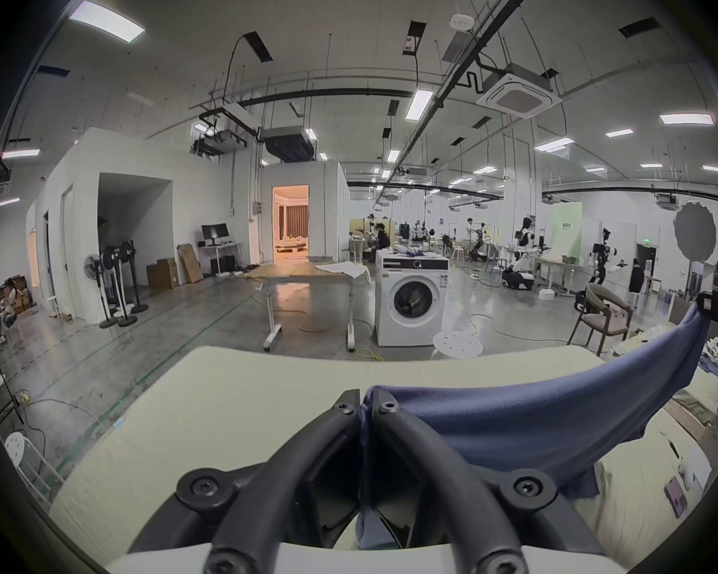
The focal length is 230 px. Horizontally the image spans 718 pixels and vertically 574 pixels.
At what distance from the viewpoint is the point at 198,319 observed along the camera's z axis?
2566mm

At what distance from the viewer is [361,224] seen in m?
7.60

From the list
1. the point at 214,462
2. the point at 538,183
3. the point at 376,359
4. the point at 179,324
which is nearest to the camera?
the point at 214,462

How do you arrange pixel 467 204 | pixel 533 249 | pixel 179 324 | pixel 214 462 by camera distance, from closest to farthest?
pixel 214 462
pixel 179 324
pixel 533 249
pixel 467 204

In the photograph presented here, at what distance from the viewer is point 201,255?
492.3cm

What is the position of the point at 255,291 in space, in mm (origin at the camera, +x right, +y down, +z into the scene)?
(-1882, 72, 3946)

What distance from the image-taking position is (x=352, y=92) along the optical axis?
3.30m

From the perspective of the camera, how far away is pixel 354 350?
2.03 m

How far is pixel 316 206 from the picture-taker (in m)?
6.48

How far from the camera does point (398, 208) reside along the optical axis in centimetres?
767.7

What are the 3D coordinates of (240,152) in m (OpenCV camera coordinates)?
(-3.353, -3.792, 5.269)

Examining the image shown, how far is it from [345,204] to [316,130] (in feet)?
11.52

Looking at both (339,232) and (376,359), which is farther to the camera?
(339,232)

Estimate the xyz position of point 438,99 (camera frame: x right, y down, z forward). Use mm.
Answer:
(1451, -3527, 3227)

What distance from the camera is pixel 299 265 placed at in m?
2.20

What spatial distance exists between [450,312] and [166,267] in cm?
552.9

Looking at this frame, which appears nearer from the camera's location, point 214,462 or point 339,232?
point 214,462

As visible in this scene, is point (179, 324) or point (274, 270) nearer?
point (274, 270)

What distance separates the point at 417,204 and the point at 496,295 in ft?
16.10

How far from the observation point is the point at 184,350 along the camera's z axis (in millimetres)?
1829

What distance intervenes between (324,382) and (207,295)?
3846 millimetres

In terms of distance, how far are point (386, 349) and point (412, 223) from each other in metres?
6.57

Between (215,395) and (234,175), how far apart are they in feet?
21.95
